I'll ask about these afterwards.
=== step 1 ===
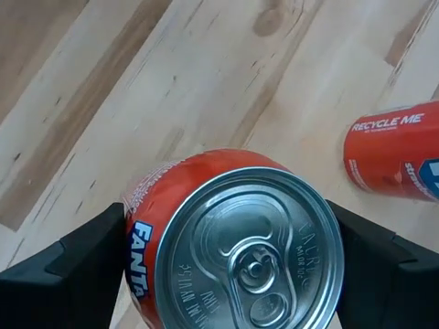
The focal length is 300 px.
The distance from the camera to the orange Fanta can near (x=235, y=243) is 0.081 meters.
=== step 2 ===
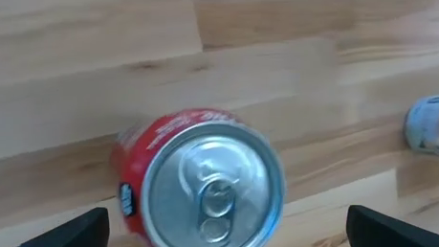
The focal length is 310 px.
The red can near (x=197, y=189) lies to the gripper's left.
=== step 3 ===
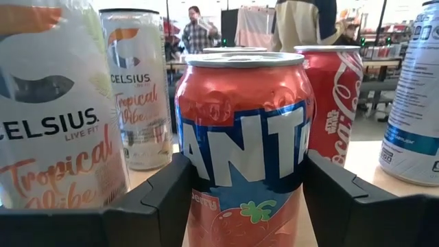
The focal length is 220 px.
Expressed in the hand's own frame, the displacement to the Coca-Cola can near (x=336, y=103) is 0.085 meters right, 0.010 meters up and 0.082 meters forward.
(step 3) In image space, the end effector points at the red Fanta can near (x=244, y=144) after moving up.
